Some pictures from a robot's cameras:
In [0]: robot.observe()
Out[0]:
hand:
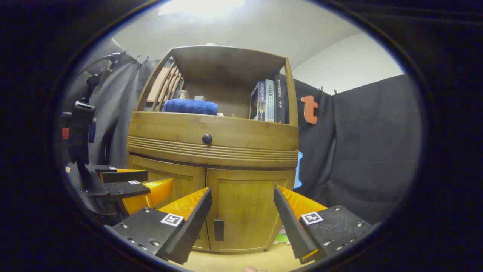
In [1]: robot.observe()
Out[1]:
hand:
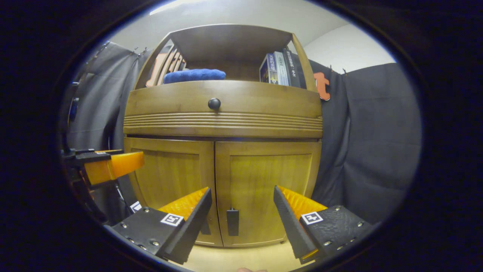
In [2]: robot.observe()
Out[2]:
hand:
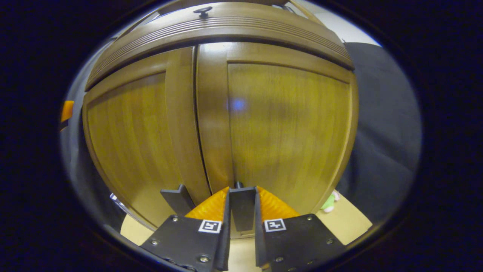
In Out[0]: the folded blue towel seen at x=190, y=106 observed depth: 0.33 m
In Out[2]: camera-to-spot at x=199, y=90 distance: 0.10 m
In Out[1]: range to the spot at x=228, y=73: 0.62 m
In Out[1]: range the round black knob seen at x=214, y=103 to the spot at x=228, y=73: 0.54 m
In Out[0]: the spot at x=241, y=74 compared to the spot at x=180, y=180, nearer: the spot at x=180, y=180
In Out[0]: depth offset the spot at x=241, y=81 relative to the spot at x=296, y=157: 0.35 m
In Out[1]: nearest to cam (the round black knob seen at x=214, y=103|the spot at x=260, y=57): the round black knob seen at x=214, y=103
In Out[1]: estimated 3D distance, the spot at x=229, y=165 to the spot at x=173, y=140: 0.14 m
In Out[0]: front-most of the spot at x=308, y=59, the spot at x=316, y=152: the spot at x=316, y=152
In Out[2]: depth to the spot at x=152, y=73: 0.08 m
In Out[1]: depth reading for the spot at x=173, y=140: 0.24 m
